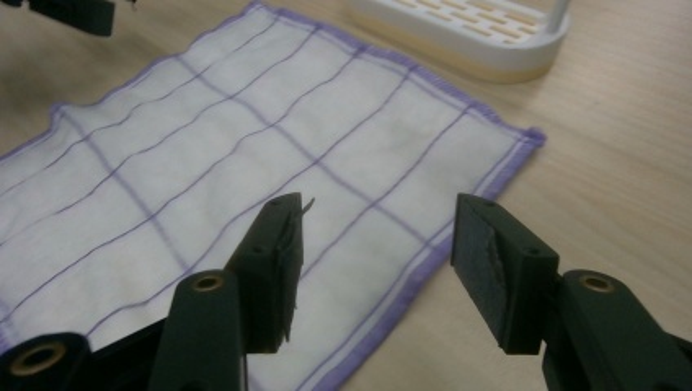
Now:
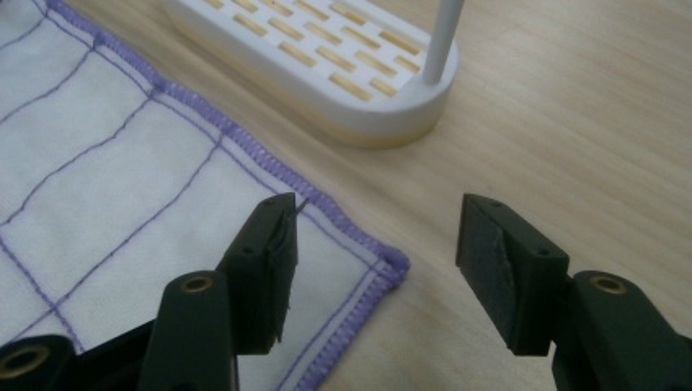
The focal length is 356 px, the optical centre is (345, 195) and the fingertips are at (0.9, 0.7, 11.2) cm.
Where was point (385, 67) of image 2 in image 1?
[512, 33]
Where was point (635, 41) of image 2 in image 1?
out of view
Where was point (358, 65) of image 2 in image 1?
[492, 32]
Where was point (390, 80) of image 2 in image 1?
[517, 40]
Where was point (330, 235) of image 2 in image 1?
[486, 125]
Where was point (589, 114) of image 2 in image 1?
[671, 59]
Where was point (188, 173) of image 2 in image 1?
[387, 94]
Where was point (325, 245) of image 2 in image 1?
[485, 129]
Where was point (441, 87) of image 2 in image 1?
[561, 32]
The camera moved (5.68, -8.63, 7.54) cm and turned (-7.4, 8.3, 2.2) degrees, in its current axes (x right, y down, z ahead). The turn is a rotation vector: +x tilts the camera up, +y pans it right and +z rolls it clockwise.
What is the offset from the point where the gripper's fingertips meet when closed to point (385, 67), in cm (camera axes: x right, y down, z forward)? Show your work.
Match in image 1: (512, 33)
Lens distortion: small
Corrected for the turn = (512, 33) rotated by (7.4, -8.3, -2.2) degrees = (455, -21)
Parallax in y = -21 - 67 = -88 px
Pixels from centre = -21 - 195 = -216 px
Depth = (focal length * move down - pixels from centre * move ahead) / parallax = (356 * (-8.63) - (-216) * 7.54) / (-88) = (-3072.28 - (-1628.64)) / (-88) = -1443.64 / (-88) = 16.4 cm
Right of the camera = (x - centre x) * depth / focal length = (385 - 345) * 16.4 / 356 = 1.8 cm
Down from the camera = (y - centre y) * depth / focal length = (67 - 195) * 16.4 / 356 = -5.9 cm
From the fingertips = (right, down, depth) - fingertips = (1.8, -5.9, 16.4) - (0.9, 0.7, 11.2) = (0.9, -6.6, 5.2) cm
Between the fingers? no
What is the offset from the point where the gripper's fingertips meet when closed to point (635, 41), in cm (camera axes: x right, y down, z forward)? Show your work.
Match in image 1: out of view, so can't triangulate
Depth ~ 18.4 cm
Right of the camera ~ 15.2 cm
Down from the camera ~ -8.1 cm
From the fingertips = (right, down, depth) - fingertips = (15.2, -8.1, 18.4) - (0.9, 0.7, 11.2) = (14.3, -8.8, 7.2) cm
Between the fingers? no
